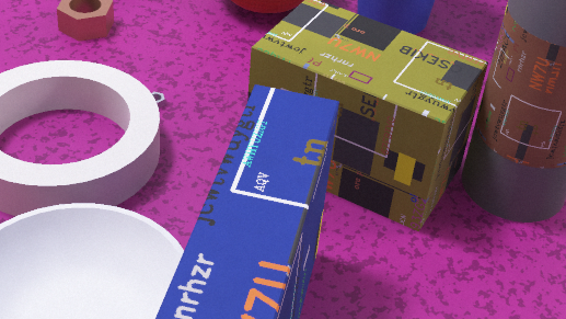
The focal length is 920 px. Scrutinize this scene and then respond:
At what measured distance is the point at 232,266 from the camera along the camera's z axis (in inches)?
12.93

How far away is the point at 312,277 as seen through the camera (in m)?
0.459

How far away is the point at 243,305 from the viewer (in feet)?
1.036

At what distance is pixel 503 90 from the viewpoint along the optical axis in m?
0.461

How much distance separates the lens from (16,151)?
0.512 m

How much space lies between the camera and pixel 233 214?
348 mm

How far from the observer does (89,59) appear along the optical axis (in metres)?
0.582

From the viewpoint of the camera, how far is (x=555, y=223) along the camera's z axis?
50.3 centimetres

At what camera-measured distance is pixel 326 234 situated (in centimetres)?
48.3
